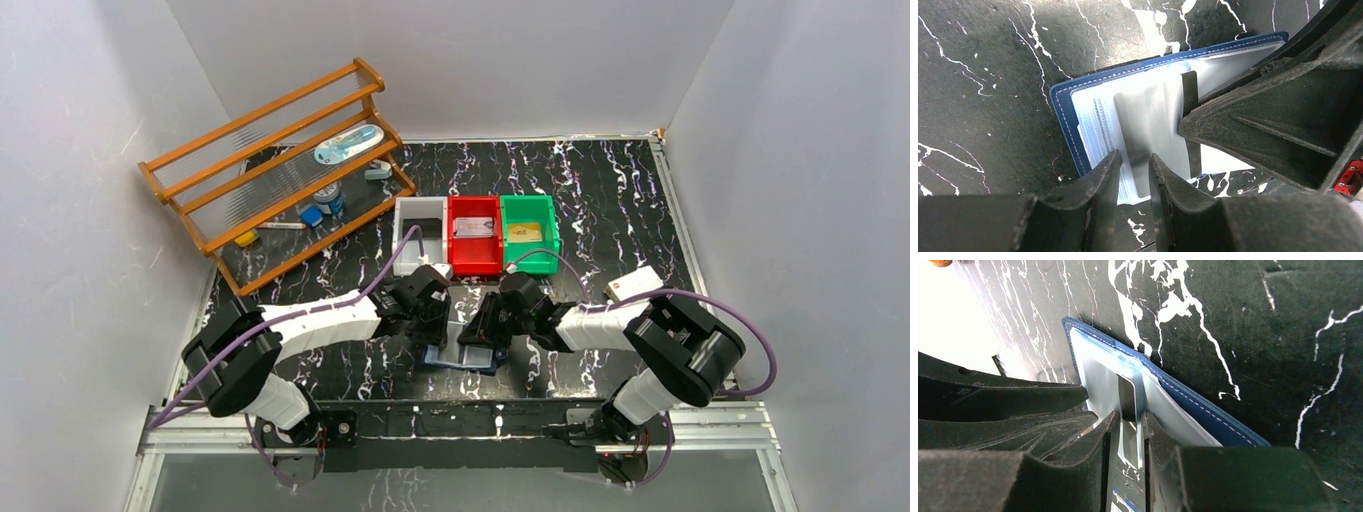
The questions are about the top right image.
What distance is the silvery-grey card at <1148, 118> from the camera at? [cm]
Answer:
It's about 15.1 cm away.
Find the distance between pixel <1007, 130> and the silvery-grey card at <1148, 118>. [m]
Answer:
Straight line: 0.087 m.
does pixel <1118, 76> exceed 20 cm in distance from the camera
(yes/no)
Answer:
no
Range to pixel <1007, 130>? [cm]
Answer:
Roughly 13.3 cm.
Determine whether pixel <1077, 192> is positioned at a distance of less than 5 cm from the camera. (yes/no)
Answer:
no
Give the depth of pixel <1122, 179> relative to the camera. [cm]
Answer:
16.5 cm or so.
